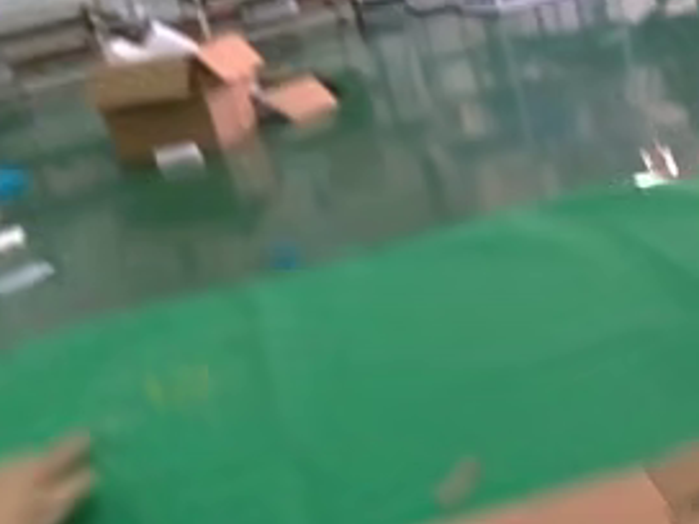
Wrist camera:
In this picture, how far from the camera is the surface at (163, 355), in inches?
28.5 inches.
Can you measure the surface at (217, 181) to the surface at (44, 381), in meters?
3.339 meters.
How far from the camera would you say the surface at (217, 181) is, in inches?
159.1 inches.
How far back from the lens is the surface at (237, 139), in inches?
174.6 inches.
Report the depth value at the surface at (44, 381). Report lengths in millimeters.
735 millimeters.
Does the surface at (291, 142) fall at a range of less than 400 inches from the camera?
Yep.
